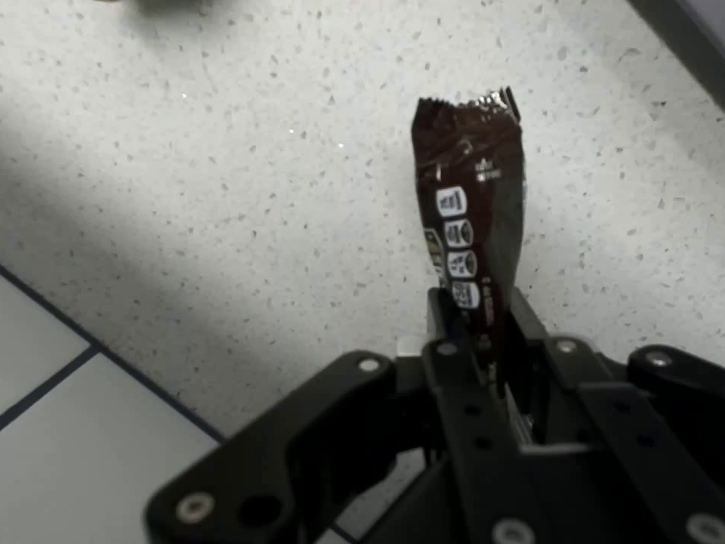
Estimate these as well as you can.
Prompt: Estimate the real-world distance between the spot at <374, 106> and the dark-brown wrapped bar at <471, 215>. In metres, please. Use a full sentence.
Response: The Euclidean distance from the spot at <374, 106> to the dark-brown wrapped bar at <471, 215> measures 0.088 m.

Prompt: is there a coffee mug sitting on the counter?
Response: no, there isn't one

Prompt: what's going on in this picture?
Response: a black gripper is holding a dark brown wrapped snack over a pale speckled surface, with white tiles at the lower left.

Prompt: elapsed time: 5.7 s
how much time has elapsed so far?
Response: 5.7 seconds have elapsed.

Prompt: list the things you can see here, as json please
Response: ["black gripper", "dark brown wrapper", "speckled surface", "white tiles with dark lines"]

